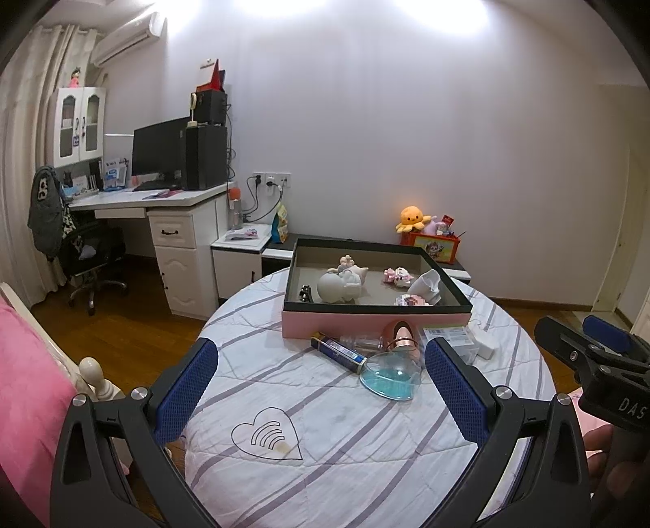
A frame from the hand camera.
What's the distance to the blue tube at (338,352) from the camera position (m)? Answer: 0.296 meters
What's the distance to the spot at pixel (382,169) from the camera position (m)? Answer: 1.402 meters
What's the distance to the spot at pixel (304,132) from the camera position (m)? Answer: 1.350 meters
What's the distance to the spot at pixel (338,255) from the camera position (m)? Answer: 0.531 meters
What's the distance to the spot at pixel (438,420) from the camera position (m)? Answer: 0.216 meters
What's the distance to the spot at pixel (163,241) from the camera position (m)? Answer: 1.142 meters
